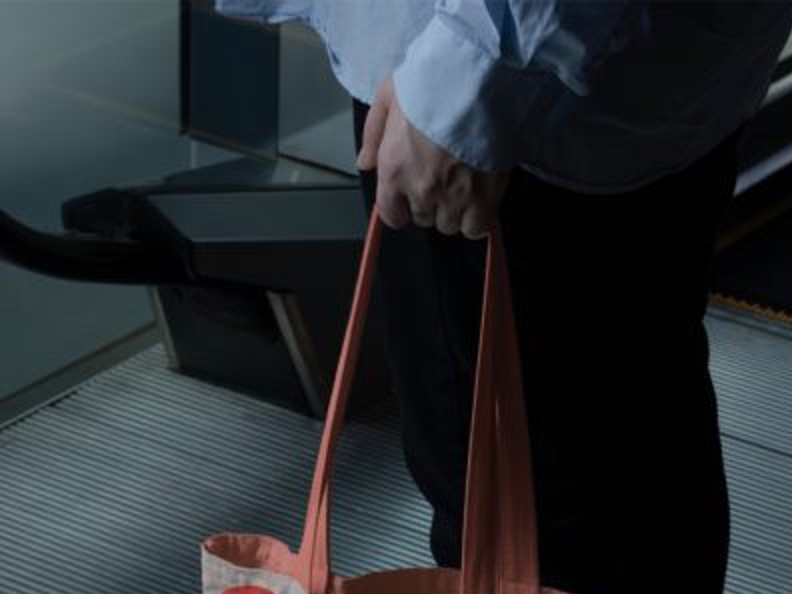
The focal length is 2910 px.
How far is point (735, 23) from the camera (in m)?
2.073
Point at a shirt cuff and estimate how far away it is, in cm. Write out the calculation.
Pixel: (469, 99)
Edge pixels: (409, 49), (529, 149)
Span in pixels = √((529 - 409)² + (149 - 49)²) = 156 px
Actual span ≈ 10.7 cm
Distance from the camera = focal length × actual span / span in pixels = 2910 × 10.7 / 156 = 199.6 cm
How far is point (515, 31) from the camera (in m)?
1.946
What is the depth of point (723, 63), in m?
2.095
